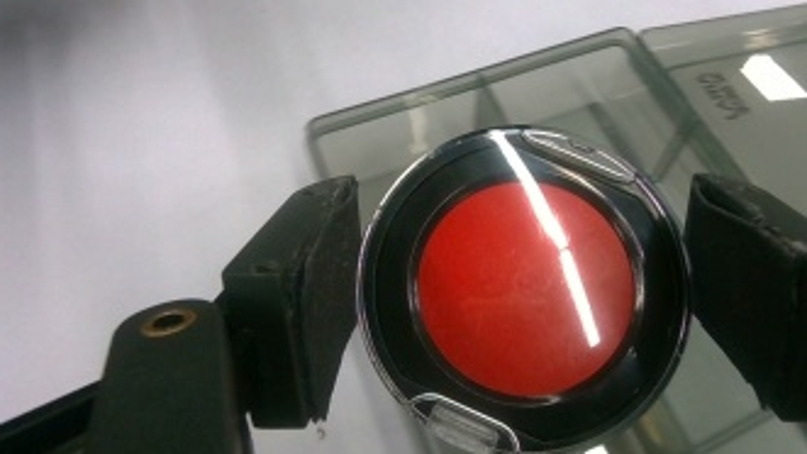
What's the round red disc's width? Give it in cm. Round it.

4 cm

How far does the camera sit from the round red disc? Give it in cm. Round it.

9 cm

